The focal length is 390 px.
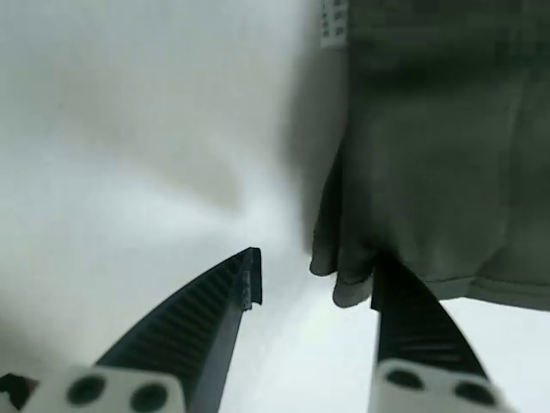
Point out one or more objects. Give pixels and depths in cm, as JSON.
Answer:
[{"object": "shirt", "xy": [437, 130], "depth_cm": 12.0}]

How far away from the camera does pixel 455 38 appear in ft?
0.36

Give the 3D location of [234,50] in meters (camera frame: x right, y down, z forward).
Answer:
(-0.015, -0.046, 0.115)

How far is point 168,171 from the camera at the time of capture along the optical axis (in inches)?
5.26

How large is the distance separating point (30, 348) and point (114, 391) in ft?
0.44

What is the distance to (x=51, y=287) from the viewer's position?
15.8cm

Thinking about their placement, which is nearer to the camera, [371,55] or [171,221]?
[371,55]

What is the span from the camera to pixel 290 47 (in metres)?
0.11

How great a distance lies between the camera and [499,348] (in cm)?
16.0

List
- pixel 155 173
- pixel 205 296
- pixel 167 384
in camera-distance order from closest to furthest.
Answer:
pixel 167 384, pixel 205 296, pixel 155 173

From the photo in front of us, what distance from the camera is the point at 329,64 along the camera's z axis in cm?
11.5

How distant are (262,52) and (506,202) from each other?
92 millimetres

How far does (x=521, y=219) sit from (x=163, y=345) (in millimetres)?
117

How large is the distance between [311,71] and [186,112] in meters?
0.04

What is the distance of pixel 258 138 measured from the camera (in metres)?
0.13

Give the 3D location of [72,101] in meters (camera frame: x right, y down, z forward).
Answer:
(-0.068, -0.034, 0.125)

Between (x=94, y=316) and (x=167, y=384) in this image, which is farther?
(x=94, y=316)

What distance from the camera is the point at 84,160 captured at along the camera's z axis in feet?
0.44
